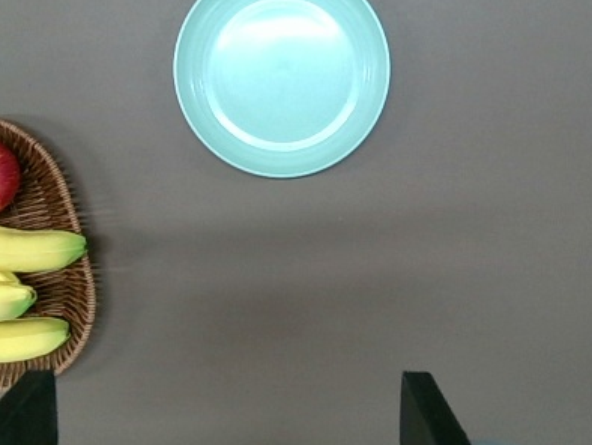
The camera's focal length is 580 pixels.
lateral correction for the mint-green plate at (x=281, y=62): right
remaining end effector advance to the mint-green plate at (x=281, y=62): 15.6 in
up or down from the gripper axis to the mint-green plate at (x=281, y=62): up
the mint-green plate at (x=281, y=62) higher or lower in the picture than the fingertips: higher
